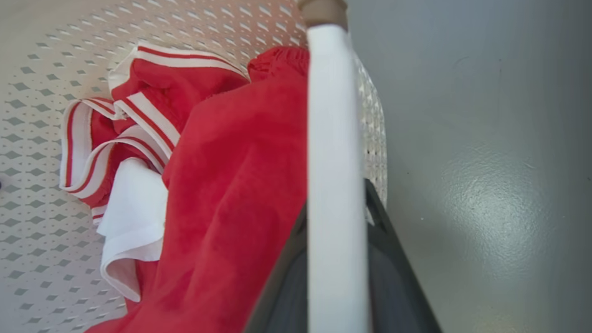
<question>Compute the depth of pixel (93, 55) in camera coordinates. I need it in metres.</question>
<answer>0.223</answer>
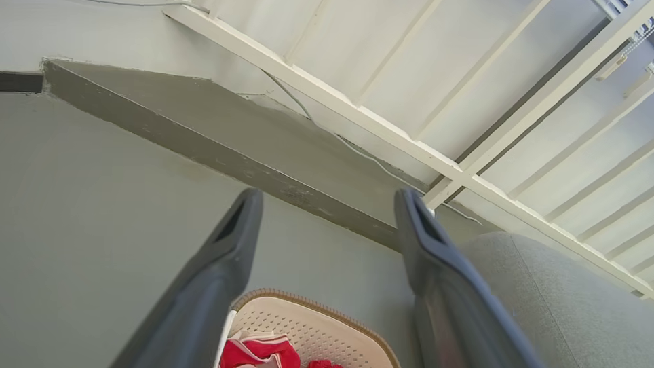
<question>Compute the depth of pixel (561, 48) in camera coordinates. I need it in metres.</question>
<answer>0.977</answer>
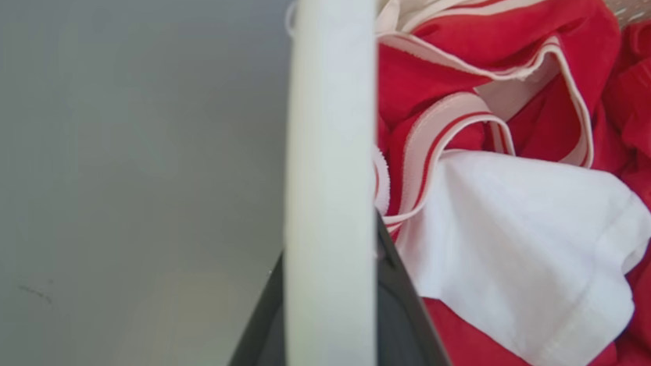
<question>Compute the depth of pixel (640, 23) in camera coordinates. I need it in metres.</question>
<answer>0.165</answer>
